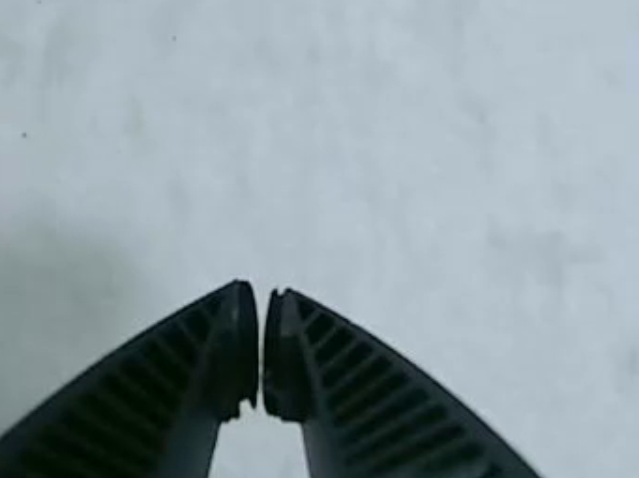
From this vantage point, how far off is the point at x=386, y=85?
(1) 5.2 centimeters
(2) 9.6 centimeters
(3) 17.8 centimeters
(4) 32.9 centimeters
(3) 17.8 centimeters
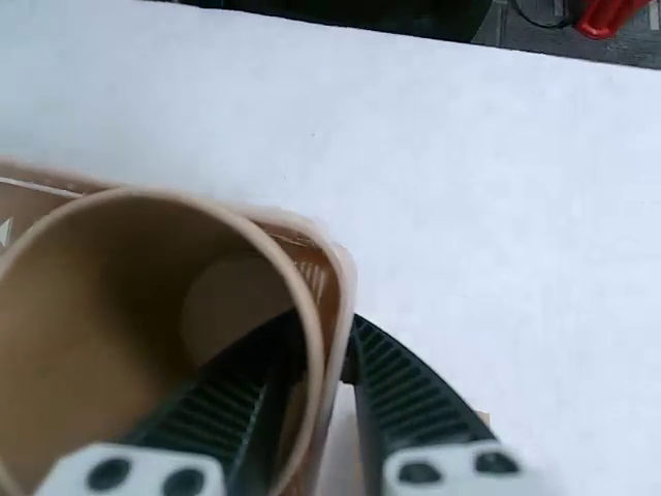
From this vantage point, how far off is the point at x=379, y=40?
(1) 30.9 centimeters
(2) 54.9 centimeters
(1) 30.9 centimeters
